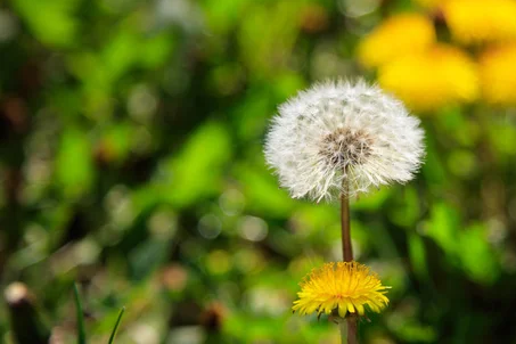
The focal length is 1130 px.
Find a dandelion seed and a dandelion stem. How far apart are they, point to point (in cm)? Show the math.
Dandelion seed: at (343, 141), depth ≈ 34.1 cm
Dandelion stem: at (345, 228), depth ≈ 33.0 cm
Offset across the image ≈ 2.5 cm
Depth offset = 34.1 − 33.0 = 1.1 cm
Total distance = √(offset across the image² + depth offset²) = √(2.5² + 1.1²) = 2.7 cm
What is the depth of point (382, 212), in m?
0.469
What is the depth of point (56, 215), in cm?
52.0
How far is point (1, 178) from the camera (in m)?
0.550
